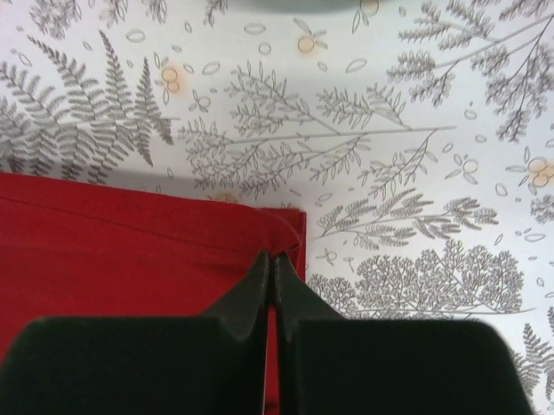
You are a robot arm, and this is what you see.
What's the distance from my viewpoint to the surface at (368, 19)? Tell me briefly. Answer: Measured from the camera, the surface at (368, 19) is 18.3 cm away.
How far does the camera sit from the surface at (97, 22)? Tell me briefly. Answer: The surface at (97, 22) lies at roughly 19.3 cm from the camera.
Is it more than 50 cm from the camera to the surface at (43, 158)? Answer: nope
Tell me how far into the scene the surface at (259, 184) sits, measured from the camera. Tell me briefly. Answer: The surface at (259, 184) sits 21.4 cm from the camera.
